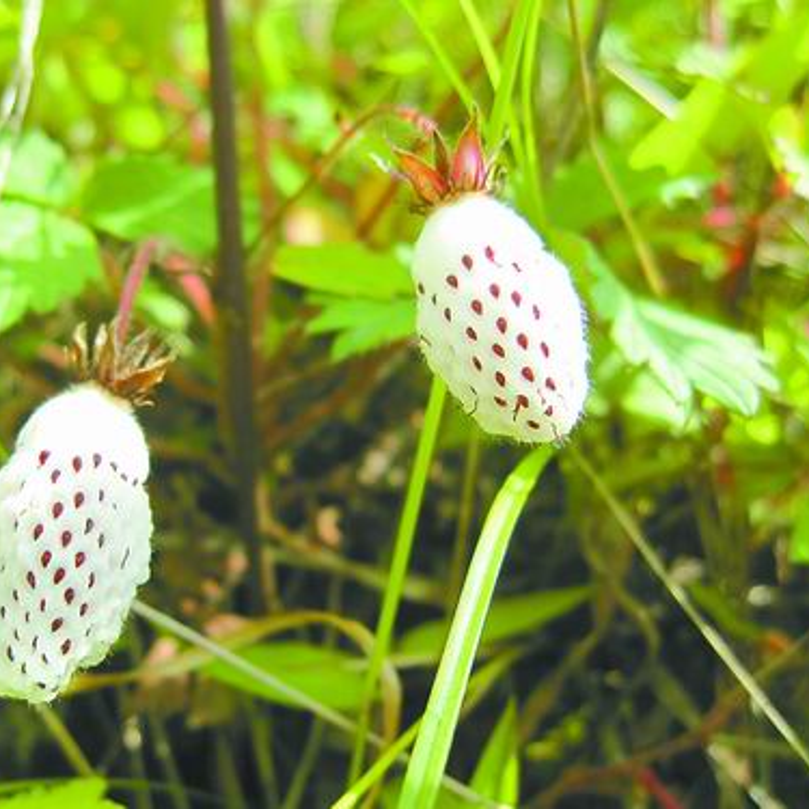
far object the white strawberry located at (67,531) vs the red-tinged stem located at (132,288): The red-tinged stem
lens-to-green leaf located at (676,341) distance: 16.6 cm
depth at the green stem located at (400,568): 15.6 cm
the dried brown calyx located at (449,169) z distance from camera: 14.3 cm
